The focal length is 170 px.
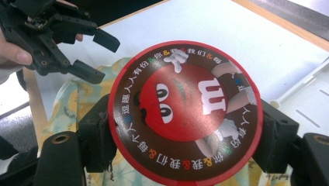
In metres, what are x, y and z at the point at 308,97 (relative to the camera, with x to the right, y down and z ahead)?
(0.233, 0.007, 0.271)

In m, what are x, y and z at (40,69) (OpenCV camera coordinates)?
(-0.145, -0.027, 0.196)

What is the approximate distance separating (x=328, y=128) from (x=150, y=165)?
302 mm

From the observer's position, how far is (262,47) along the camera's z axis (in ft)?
1.12

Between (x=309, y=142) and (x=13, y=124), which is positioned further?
(x=13, y=124)

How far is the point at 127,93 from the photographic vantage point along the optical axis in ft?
0.25

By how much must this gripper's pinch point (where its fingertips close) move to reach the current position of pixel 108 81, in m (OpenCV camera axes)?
(-0.095, -0.024, 0.150)

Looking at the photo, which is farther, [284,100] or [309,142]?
[284,100]

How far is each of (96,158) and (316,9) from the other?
1.82 meters

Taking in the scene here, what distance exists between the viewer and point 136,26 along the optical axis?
409 mm

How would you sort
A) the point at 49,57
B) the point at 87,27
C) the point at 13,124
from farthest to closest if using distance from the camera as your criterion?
1. the point at 13,124
2. the point at 87,27
3. the point at 49,57

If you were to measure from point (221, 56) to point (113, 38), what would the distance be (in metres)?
0.22

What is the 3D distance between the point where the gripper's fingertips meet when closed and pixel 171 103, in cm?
3.7

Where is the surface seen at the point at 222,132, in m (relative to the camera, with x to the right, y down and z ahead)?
(0.024, 0.017, 0.071)

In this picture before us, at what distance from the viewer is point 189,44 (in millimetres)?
85

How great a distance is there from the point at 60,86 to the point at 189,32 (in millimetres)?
289

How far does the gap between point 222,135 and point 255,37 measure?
36.4 cm

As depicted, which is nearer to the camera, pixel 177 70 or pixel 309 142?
pixel 309 142

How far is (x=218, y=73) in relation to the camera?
81 mm

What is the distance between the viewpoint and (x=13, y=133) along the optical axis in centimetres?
101.7

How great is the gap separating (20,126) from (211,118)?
1.34 m

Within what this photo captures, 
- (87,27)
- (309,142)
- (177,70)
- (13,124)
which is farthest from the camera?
(13,124)

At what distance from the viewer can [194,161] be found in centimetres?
6.6

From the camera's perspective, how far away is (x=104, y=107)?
0.08 metres

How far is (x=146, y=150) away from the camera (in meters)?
0.07

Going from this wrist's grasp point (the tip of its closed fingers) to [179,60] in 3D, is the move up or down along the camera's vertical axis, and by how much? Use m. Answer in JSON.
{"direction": "up", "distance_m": 0.023}

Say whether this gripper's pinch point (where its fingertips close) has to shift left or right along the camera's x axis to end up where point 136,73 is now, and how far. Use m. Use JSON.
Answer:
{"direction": "left", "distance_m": 0.022}
